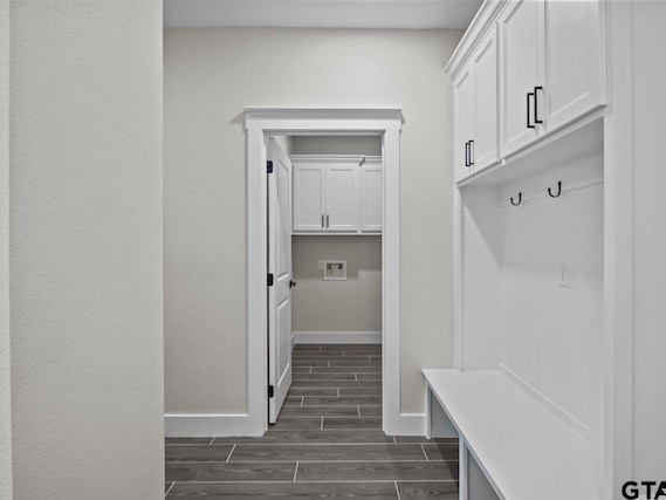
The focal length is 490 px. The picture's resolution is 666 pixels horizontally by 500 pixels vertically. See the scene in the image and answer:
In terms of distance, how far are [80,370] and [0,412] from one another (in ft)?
0.87

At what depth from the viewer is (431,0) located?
282 centimetres

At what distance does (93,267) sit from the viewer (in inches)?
45.2

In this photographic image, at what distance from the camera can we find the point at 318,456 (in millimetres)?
2822

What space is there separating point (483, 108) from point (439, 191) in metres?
0.80

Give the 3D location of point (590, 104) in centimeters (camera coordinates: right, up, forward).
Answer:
(71, 40, 135)

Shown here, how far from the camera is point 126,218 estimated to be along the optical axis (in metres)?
1.32

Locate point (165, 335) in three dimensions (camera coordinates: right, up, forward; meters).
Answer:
(-1.07, -0.55, 3.20)

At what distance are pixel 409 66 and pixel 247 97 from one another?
3.44 ft

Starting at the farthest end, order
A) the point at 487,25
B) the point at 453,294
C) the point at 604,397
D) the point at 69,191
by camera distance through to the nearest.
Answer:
1. the point at 453,294
2. the point at 487,25
3. the point at 604,397
4. the point at 69,191

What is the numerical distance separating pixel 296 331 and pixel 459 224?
3.33 m

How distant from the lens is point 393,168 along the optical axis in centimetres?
312

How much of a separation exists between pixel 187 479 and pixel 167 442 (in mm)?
586

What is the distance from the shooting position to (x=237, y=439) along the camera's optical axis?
313cm

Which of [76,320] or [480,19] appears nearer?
[76,320]

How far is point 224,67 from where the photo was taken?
124 inches

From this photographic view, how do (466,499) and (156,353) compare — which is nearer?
(156,353)

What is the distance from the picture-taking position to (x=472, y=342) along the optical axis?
293 centimetres

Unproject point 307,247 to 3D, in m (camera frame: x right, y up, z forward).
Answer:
(-0.30, 0.03, 5.89)

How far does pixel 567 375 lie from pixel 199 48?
9.18ft

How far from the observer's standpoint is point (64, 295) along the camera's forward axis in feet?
3.39

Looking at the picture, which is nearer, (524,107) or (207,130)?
(524,107)

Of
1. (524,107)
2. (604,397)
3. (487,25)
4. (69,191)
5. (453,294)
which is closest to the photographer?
(69,191)
